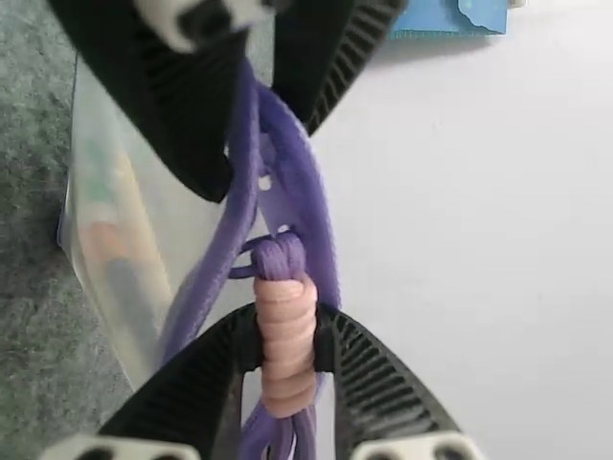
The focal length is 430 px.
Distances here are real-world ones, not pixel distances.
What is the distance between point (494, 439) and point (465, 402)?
0.127 ft

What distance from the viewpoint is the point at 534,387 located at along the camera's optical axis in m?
0.391

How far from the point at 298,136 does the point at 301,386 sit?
6.5cm

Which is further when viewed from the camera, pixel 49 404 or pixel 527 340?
pixel 527 340

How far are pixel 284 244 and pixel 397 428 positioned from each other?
0.049 m

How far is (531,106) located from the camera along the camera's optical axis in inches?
16.37

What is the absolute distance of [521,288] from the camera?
0.405 m

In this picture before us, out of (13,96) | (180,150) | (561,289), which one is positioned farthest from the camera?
(561,289)

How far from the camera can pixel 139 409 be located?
0.083 metres

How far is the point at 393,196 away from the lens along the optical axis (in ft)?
1.477

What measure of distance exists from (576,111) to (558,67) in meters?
0.045

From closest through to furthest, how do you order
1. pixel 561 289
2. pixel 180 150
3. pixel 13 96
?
pixel 180 150 < pixel 13 96 < pixel 561 289

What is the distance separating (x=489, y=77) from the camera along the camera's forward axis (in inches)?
16.91

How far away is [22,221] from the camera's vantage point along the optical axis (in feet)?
0.816

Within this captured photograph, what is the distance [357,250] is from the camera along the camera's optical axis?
1.506 feet

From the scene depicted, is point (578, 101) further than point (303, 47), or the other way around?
point (578, 101)

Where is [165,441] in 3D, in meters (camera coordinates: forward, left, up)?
(0.076, 0.024, -0.037)

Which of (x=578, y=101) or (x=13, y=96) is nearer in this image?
(x=13, y=96)

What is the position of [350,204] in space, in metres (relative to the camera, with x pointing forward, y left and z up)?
(0.468, -0.052, 0.024)

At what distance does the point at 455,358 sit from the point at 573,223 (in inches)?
6.44

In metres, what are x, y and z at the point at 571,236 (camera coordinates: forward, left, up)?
(0.396, -0.244, -0.009)

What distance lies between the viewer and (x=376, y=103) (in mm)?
464

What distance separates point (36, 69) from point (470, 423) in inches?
17.12
